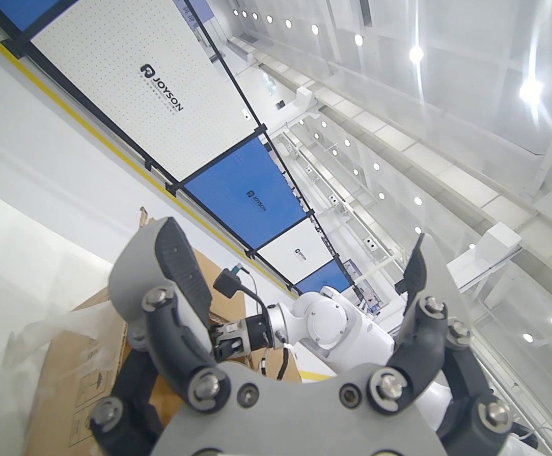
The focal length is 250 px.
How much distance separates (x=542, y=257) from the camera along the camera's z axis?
4515 millimetres

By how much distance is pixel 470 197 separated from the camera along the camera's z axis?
5.475m

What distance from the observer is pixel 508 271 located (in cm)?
531.8

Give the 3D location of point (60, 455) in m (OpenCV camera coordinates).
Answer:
(-0.215, 0.224, 0.234)

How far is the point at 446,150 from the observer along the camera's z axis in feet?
19.881

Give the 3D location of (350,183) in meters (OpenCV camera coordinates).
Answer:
(2.593, -1.552, 8.304)

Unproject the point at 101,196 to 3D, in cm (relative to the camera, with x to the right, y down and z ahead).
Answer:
(-113.2, -20.1, 163.7)

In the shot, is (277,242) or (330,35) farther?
(330,35)

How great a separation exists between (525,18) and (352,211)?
18.690ft

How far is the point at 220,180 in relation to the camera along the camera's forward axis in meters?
2.751

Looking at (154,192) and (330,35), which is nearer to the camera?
(154,192)

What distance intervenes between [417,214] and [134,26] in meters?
7.807

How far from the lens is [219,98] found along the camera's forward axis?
220.9 cm

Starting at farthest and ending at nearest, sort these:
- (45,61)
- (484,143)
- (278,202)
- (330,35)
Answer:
(330,35) → (484,143) → (278,202) → (45,61)

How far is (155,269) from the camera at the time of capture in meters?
0.092

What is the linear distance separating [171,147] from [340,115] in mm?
7572

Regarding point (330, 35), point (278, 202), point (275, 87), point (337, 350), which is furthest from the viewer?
point (275, 87)

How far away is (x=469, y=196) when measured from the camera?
18.020 ft

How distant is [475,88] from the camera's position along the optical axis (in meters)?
4.612

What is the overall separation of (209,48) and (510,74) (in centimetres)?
544.7

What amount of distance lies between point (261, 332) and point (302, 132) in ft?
30.648

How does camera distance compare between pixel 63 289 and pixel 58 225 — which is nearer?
pixel 63 289

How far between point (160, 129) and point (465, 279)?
6377mm
